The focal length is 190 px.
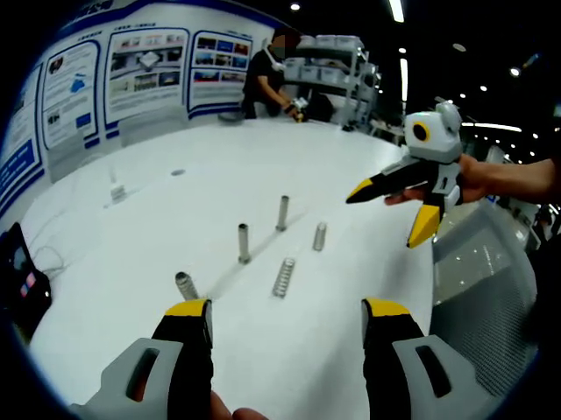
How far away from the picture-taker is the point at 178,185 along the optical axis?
0.362 metres

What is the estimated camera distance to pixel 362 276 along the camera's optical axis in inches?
9.00

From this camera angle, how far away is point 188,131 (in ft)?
2.719

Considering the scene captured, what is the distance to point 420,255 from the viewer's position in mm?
270

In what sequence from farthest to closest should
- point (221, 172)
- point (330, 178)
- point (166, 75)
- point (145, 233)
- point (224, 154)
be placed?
point (166, 75)
point (224, 154)
point (330, 178)
point (221, 172)
point (145, 233)

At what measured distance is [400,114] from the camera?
408.1cm

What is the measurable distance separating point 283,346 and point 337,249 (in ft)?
0.528

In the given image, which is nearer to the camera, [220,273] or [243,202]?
[220,273]

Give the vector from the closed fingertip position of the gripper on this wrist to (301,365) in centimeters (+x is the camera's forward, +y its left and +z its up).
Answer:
(1.7, -1.3, -8.3)

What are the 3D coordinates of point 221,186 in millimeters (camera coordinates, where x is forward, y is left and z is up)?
(377, 133, 60)

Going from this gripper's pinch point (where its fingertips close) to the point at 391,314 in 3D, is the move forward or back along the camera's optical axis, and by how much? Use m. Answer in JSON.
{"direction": "back", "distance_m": 0.039}

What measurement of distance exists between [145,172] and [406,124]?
23.27 inches

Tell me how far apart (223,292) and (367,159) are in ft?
2.460

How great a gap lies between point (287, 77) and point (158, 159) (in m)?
2.576

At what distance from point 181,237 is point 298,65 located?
111.90 inches

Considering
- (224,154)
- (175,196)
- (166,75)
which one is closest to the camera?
(175,196)

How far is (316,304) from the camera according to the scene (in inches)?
7.51

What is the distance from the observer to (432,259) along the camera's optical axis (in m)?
0.262

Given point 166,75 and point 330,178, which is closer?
point 330,178

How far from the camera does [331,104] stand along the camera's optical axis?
6.635 feet

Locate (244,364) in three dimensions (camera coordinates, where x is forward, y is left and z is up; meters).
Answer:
(0.127, 0.037, -0.138)

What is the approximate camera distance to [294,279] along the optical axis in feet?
0.715

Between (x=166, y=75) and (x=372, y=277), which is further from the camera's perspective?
(x=166, y=75)

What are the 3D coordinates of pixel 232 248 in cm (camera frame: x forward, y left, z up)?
(24.6, 7.1, -4.6)

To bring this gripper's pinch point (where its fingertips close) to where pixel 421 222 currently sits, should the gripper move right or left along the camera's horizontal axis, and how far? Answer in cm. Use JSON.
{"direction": "right", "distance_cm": 11.3}

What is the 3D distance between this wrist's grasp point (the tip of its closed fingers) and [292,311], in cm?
8.1

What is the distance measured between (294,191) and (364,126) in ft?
11.591
